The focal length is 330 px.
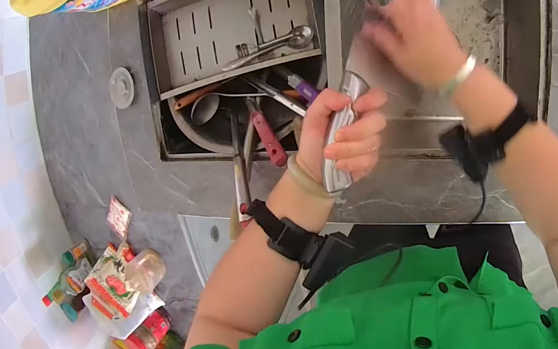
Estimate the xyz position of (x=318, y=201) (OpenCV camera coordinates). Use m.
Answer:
(0.041, 0.028, 0.343)

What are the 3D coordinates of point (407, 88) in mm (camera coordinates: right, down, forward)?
(137, -95, 335)

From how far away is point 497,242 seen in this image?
1.666ft

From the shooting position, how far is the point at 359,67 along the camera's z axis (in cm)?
33.5

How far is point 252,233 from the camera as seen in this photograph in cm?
34.9

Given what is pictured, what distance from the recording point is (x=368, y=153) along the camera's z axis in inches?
11.75

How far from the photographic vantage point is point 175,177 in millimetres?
682

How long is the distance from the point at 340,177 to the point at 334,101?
0.072 meters

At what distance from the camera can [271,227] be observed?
13.41 inches

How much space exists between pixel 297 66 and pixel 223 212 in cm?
41.1

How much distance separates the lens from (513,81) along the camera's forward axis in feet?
1.770

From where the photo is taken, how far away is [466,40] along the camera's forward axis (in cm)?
56.3

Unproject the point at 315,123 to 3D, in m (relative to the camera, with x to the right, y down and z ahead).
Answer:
(0.035, -0.050, 0.321)

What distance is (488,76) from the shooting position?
26.0 cm
